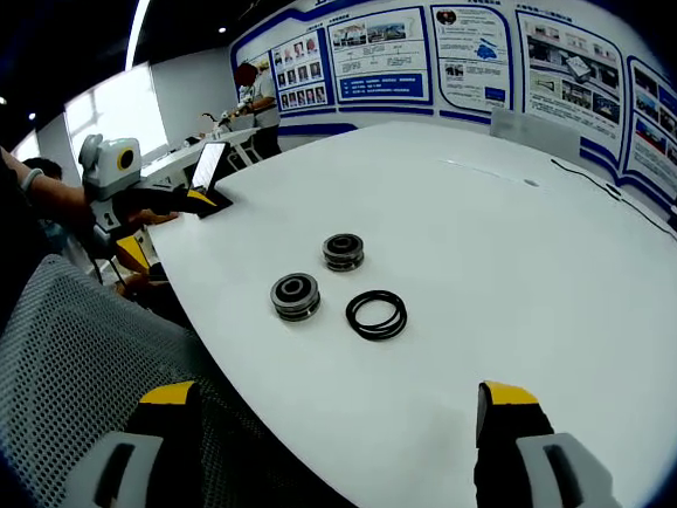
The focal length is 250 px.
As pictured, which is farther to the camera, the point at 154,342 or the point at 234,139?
the point at 234,139

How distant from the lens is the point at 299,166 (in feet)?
1.863

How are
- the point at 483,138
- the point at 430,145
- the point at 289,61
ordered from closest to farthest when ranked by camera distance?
the point at 430,145 → the point at 483,138 → the point at 289,61

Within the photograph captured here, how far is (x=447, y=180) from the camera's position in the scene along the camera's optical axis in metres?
0.415

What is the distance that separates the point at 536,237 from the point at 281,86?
3656 millimetres

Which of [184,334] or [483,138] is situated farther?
[483,138]

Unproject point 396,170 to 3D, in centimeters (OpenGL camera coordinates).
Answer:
(11.8, 17.1, -47.4)

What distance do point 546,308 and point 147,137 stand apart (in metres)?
4.515

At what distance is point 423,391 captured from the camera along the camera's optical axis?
0.453ft

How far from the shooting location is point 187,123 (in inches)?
120.46

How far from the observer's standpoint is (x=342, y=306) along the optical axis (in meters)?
0.210

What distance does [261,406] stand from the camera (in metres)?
0.140

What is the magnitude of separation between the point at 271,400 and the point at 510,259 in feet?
0.887

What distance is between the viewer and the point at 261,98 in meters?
1.917

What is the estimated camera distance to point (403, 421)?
0.124m

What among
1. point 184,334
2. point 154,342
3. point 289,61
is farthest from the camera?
point 289,61

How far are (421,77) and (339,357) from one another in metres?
2.467

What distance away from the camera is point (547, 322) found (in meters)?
0.157

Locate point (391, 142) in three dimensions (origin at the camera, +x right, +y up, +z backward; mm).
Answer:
(162, 349, -703)

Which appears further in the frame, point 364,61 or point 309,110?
point 309,110

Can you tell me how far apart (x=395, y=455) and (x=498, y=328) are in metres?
0.129

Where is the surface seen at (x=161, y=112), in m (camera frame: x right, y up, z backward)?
(-2.771, 2.297, -2.698)

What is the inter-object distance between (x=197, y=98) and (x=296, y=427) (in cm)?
453.1
